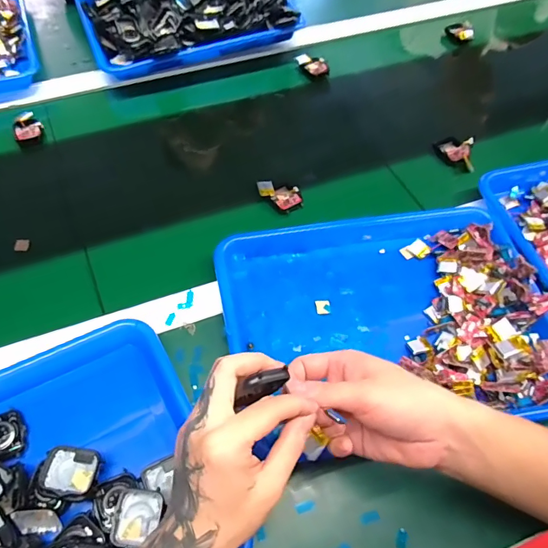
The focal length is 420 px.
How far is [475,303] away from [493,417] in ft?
0.56

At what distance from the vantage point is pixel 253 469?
255 millimetres

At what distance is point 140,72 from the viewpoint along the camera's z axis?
25.49 inches

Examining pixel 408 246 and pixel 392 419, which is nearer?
pixel 392 419

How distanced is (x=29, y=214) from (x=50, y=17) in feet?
1.20

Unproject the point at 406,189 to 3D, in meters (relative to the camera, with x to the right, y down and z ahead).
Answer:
(0.170, -0.103, 0.570)

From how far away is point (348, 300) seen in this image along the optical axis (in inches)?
18.03

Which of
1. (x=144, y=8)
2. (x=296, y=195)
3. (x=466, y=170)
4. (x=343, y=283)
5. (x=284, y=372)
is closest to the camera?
(x=284, y=372)

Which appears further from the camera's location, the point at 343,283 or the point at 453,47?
the point at 453,47

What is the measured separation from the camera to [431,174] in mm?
587

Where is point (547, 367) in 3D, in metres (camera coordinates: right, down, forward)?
(0.251, 0.090, 0.394)

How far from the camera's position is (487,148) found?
1.41 m

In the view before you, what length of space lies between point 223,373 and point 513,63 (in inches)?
54.97

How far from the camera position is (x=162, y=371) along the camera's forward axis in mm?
377

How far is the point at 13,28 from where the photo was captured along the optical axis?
0.68m

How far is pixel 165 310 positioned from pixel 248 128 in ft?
2.10

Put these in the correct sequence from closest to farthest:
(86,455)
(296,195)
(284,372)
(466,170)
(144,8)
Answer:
(284,372)
(86,455)
(296,195)
(466,170)
(144,8)

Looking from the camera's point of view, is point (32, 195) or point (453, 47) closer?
point (32, 195)

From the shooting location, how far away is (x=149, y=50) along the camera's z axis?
2.094ft

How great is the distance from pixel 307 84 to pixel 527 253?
1.384 ft

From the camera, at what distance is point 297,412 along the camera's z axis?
268 millimetres

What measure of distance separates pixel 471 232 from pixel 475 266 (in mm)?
42

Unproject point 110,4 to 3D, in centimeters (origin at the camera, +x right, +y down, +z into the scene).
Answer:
(-26.0, -41.6, 69.7)
